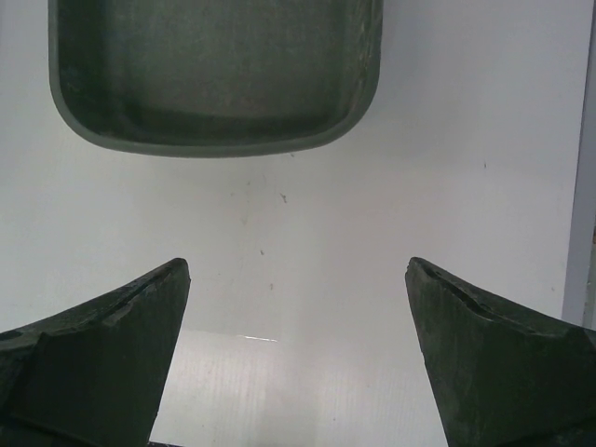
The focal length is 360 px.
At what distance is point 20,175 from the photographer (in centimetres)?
34.4

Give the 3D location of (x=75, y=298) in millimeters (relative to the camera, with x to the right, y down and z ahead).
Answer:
(-212, 71, 339)

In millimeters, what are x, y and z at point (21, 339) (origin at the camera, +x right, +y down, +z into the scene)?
(-54, 23, 70)

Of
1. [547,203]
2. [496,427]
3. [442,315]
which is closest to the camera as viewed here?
[496,427]

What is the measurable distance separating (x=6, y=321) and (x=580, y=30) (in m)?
0.586

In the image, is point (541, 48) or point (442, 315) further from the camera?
point (541, 48)

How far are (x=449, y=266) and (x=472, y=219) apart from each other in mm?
46

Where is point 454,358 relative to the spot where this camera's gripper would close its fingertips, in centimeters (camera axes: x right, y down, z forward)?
(4.6, 2.2, -4.6)

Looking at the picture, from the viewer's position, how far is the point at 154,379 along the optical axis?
11.2 cm

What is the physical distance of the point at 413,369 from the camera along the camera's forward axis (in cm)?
31.9

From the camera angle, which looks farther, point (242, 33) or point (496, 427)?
point (242, 33)

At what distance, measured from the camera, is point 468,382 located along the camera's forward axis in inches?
3.74

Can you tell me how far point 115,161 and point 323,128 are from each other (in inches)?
7.74

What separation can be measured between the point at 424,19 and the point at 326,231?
209 millimetres

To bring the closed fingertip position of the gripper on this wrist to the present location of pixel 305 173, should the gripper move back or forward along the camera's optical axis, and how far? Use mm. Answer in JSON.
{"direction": "forward", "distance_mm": 178}

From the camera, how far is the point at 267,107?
12.91 inches

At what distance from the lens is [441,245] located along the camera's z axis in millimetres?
319

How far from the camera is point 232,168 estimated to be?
0.332 metres

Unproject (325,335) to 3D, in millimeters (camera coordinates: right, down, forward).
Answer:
(22, 100, 324)

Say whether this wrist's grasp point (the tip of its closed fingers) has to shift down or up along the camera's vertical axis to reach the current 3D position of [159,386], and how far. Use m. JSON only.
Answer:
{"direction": "down", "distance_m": 0.036}

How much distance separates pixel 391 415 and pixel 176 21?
1.337 feet

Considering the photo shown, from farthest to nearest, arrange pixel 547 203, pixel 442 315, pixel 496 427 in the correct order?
pixel 547 203, pixel 442 315, pixel 496 427

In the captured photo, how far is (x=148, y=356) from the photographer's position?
108mm

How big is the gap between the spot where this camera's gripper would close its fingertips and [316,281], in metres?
0.180

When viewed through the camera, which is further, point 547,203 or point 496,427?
point 547,203

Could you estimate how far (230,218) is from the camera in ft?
1.085

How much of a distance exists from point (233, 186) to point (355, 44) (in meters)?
0.165
